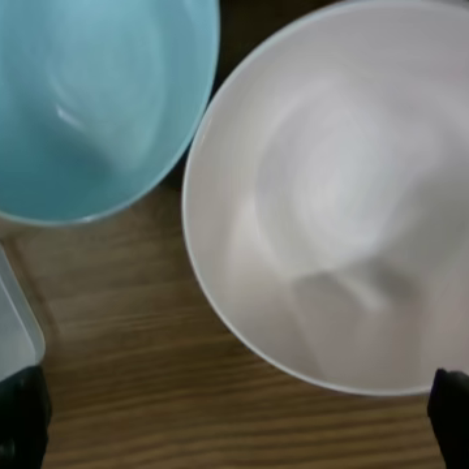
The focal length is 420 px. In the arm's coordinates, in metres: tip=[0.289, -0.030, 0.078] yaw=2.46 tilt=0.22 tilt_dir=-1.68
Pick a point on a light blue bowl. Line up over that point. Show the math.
Light blue bowl: pixel (43, 93)
Going straight down, the gripper lands at: (276, 264)
Error right in the picture ≈ -0.101 m
Error up in the picture ≈ 0.072 m
Picture right, in the arm's axes = (cos(yaw), sin(yaw)) = (cos(2.46), sin(2.46)) = (-0.777, 0.630)
Picture up, in the arm's axes = (-sin(yaw), cos(yaw)) = (-0.630, -0.777)
Move = error right * picture right + error up * picture up = -0.101 * (-0.777, 0.630) + 0.072 * (-0.630, -0.777) = (0.033, -0.120) m
New position = tip + move = (0.289, -0.030) + (0.033, -0.120) = (0.322, -0.150) m
Distance to move = sqrt(0.033^2 + (-0.120)^2) = 0.124 m
Lined up before the move (within 0.02 m)? 0.124 >= 0.02, so no
